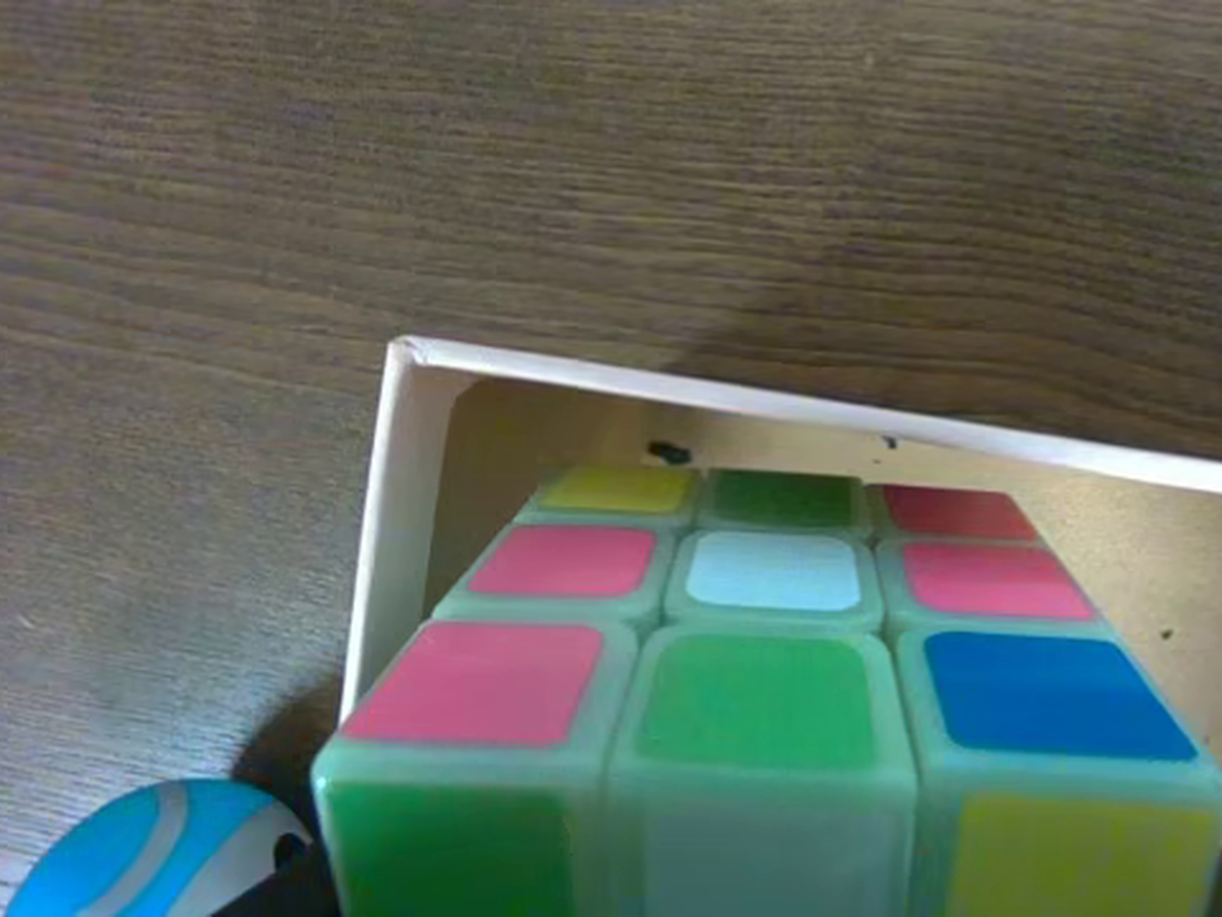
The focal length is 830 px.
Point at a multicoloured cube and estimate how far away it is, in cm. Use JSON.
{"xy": [1073, 818], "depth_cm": 5.7}
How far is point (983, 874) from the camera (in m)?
0.059
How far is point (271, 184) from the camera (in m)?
0.199
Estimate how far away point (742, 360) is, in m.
0.182
